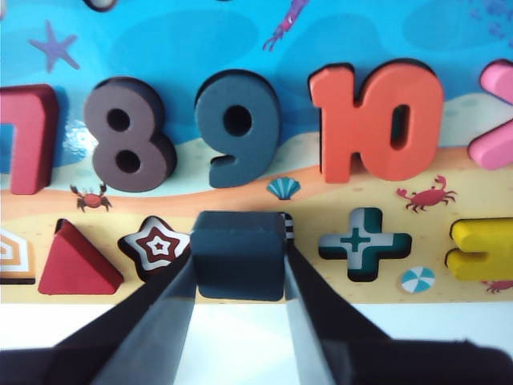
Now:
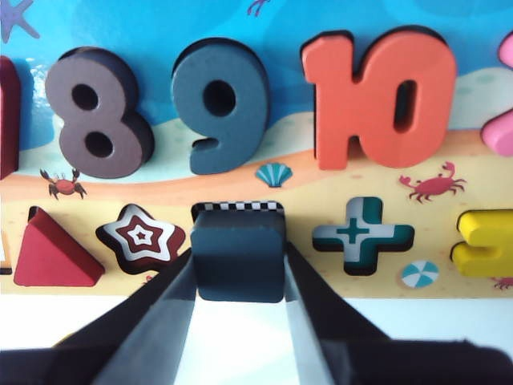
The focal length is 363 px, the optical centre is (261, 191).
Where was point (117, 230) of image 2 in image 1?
[137, 241]
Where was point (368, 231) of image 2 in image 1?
[369, 240]
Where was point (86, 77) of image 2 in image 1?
[121, 102]
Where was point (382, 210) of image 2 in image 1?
[382, 220]
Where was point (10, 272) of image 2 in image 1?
[33, 282]
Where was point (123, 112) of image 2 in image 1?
[152, 133]
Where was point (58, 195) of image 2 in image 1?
[85, 208]
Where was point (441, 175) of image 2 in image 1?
[434, 187]
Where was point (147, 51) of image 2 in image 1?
[174, 80]
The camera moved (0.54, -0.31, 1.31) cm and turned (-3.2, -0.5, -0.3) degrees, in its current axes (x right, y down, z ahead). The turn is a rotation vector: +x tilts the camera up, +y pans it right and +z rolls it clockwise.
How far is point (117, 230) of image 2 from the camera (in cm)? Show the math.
In image 1: (137, 241)
Lens distortion: small
With the camera's turn undone = (137, 241) rotated by (3.2, 0.5, 0.3) degrees = (141, 220)
Parallax in x = 141 − 117 = 24 px
Pixels from centre = 141 − 261 = -120 px
Depth = (focal length × move right − pixels from centre × move ahead) ÷ parallax = (363 × 0.54 − (-120) × 1.31) ÷ 24 = (196.02 − (-157.2)) ÷ 24 = 353.22 ÷ 24 = 14.7 cm
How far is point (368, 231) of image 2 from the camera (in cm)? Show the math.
In image 1: (369, 240)
Lens distortion: small
With the camera's turn undone = (369, 240) rotated by (3.2, 0.5, 0.3) degrees = (372, 220)
Parallax in y = 220 − 231 = -11 px
Pixels from centre = 220 − 191 = 29 px
Depth = (focal length × move down − pixels from centre × move ahead) ÷ parallax = (363 × (-0.31) − 29 × 1.31) ÷ (-11) = (-112.53 − 37.99) ÷ (-11) = -150.52 ÷ (-11) = 13.7 cm
